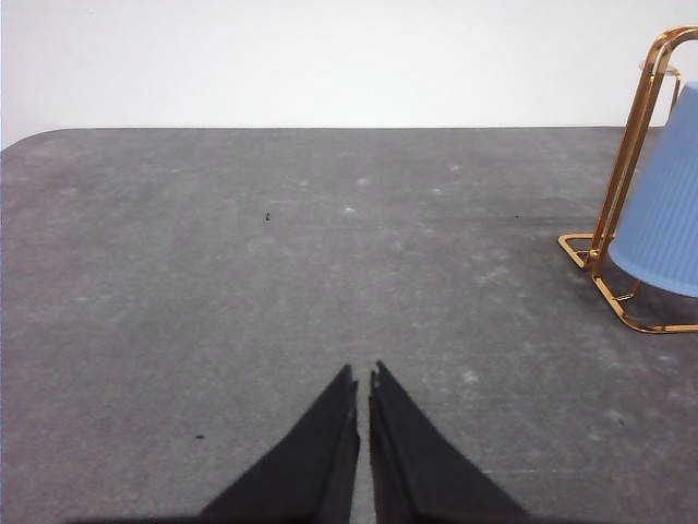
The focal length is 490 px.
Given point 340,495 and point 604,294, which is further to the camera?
point 604,294

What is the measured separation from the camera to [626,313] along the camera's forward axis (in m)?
0.34

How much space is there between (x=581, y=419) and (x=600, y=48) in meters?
0.58

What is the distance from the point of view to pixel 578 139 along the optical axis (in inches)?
26.44

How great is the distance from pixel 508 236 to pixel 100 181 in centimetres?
42.6

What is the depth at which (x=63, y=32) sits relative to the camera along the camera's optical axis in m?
0.63

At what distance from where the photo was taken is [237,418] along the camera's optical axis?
10.36 inches

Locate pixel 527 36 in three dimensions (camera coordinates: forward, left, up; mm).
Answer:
(653, -215, 294)

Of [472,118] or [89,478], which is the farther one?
[472,118]

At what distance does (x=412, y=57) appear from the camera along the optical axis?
663mm

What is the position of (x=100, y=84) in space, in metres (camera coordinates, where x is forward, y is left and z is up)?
(0.667, 0.351, 0.236)

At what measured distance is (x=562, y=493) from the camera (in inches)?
8.96

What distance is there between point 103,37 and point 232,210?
354 millimetres

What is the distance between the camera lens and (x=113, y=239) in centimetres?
42.5

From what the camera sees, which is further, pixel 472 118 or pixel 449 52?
pixel 472 118

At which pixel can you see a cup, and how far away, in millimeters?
(665, 213), 288 millimeters

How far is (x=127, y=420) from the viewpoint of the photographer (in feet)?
0.86

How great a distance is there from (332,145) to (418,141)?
115 mm
